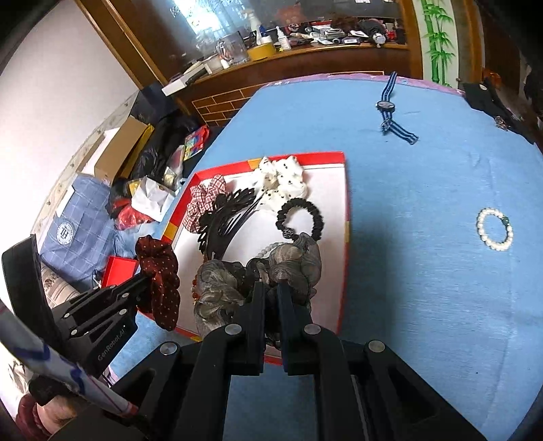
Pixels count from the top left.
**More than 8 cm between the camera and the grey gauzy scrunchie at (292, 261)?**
yes

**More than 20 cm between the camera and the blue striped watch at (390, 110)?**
yes

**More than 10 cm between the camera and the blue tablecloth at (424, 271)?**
yes

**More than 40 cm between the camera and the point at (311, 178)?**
no

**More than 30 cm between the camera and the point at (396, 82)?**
yes

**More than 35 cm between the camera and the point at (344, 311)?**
no

